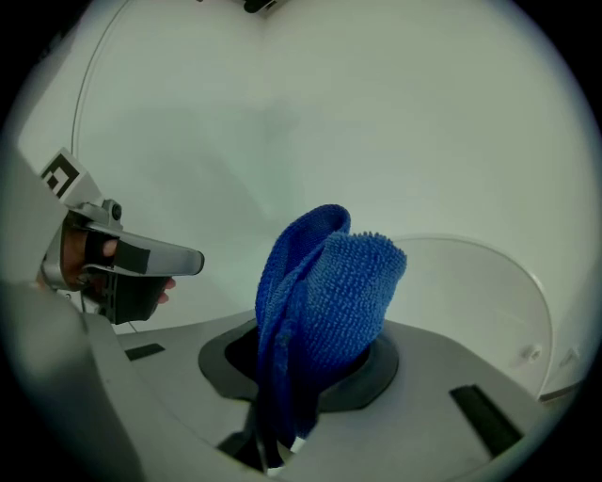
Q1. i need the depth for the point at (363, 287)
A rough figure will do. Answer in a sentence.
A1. The distance between the camera and the point at (363, 287) comes out to 5 centimeters.

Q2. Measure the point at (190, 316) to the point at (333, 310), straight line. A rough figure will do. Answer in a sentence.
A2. Measured point to point, the point at (190, 316) and the point at (333, 310) are 58 centimeters apart.

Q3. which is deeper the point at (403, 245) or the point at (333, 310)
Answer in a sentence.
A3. Out of the point at (403, 245) and the point at (333, 310), the one further from the camera is the point at (403, 245).

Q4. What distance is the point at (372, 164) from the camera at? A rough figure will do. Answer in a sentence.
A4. The point at (372, 164) lies at roughly 35 centimeters from the camera.

